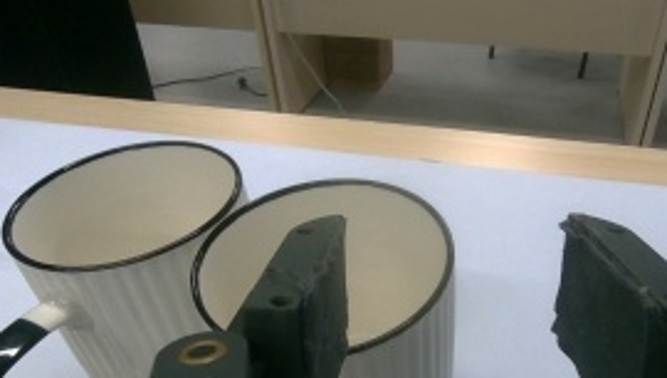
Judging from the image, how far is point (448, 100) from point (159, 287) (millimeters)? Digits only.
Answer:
1947
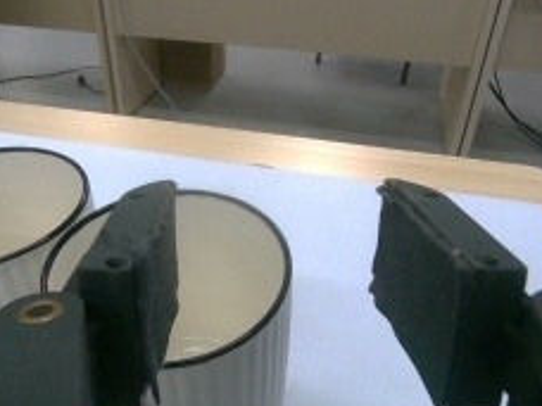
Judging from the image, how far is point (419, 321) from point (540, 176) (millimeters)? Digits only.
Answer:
421
